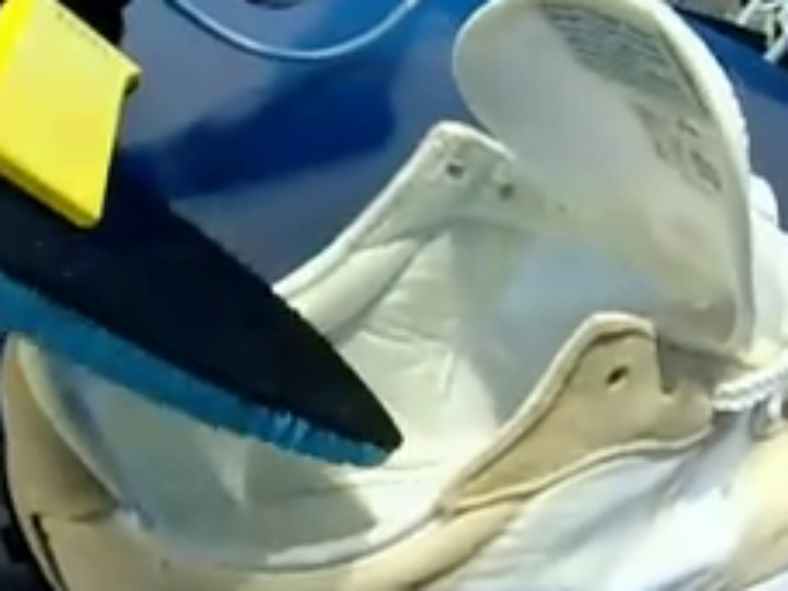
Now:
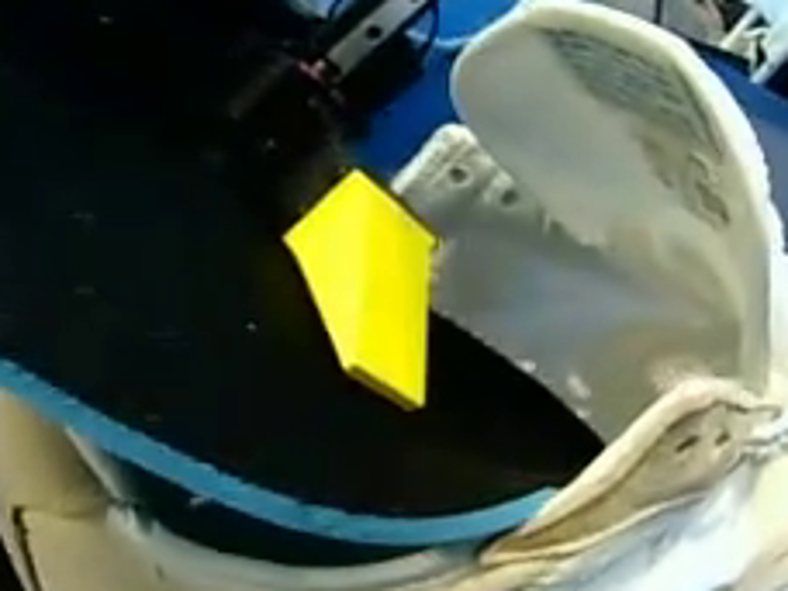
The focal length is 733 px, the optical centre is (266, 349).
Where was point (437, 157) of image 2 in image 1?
[432, 154]
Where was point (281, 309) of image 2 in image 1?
moved
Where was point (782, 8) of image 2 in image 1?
out of view
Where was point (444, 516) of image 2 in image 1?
moved
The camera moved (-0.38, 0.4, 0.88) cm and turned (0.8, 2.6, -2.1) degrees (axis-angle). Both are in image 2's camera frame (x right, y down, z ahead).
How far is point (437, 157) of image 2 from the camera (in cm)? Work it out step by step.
Same point in image 1: (432, 154)
Lens distortion: too large to triangulate
Depth by eye ≈ 15.9 cm
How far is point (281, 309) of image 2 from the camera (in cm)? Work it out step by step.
Same point in image 1: it moved, so can't triangulate
Depth by eye ≈ 12.0 cm
